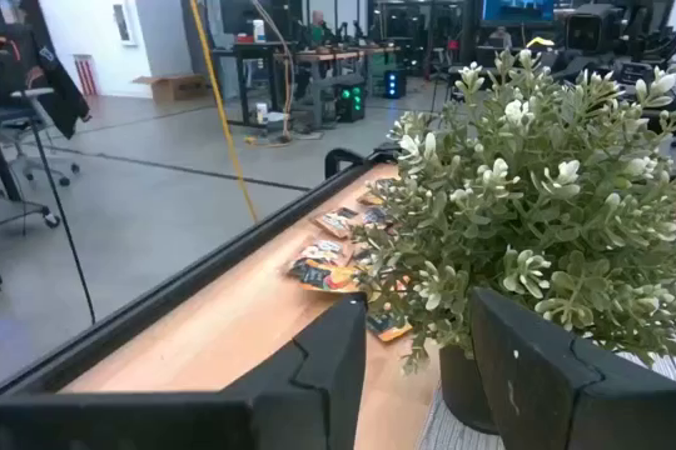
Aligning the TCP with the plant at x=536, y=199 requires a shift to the right.
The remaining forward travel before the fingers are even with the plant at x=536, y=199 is 6.4 centimeters.
